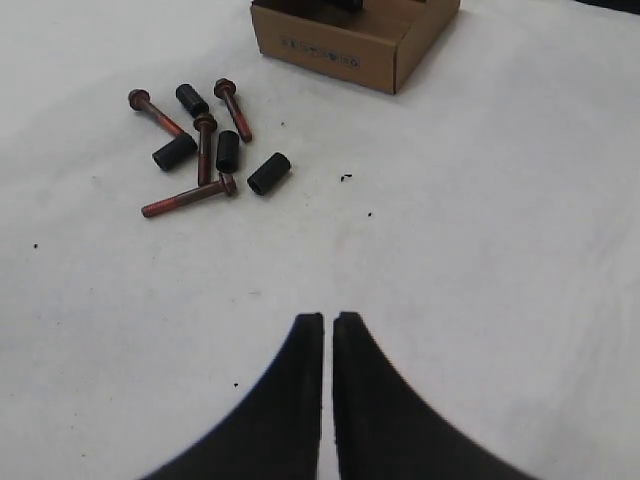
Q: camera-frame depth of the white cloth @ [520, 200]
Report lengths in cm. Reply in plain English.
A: From the viewpoint of this photo, the white cloth @ [520, 200] is 35.0 centimeters away.
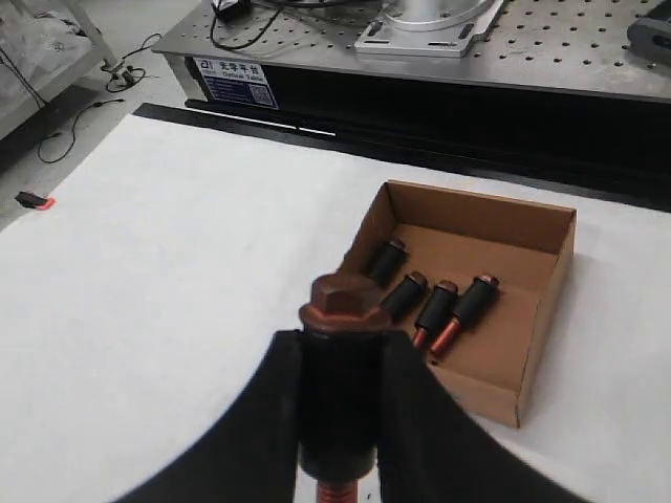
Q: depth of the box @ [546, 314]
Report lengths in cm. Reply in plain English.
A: From the viewpoint of this photo, the box @ [546, 314] is 33.8 centimeters away.
